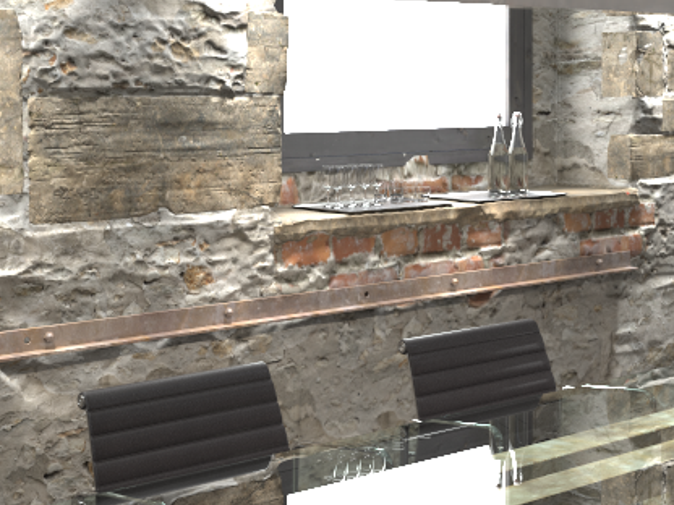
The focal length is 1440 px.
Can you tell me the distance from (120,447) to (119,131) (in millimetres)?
1134

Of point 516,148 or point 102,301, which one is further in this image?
point 516,148

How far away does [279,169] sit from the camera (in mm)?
4298

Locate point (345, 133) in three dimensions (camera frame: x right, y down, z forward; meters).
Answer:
(0.03, -0.41, 4.91)

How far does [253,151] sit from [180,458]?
4.24ft

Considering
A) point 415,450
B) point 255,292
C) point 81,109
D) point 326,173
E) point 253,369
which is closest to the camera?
point 415,450

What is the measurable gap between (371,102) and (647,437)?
217cm

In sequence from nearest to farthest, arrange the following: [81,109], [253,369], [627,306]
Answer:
1. [253,369]
2. [81,109]
3. [627,306]

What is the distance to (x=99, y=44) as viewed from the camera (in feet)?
12.7

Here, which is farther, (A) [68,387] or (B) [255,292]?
(B) [255,292]

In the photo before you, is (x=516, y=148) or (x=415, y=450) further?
(x=516, y=148)

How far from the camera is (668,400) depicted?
11.4 ft

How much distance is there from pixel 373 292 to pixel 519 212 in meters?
0.70

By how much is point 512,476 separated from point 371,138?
2309 mm

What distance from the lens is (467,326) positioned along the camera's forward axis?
4841 millimetres

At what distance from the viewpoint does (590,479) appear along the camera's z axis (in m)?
2.81

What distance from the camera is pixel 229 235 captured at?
4.20m

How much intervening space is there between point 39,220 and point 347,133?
140 cm

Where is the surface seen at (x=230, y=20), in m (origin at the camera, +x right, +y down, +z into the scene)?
(-0.30, -0.67, 4.12)

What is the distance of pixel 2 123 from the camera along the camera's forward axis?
12.2ft

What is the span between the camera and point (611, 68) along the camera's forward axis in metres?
5.38

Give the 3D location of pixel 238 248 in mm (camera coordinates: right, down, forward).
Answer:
(-282, -14, 4221)

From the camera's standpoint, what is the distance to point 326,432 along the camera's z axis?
14.8ft
